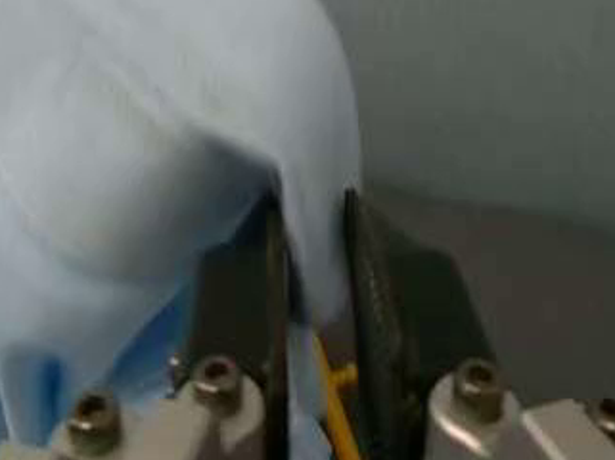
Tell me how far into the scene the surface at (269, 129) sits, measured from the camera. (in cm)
13.2

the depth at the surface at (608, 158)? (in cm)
41.6

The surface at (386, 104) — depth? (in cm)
44.6

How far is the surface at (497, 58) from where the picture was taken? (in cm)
40.3

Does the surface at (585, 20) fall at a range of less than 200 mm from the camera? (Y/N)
N

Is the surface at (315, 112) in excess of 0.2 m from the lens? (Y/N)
N

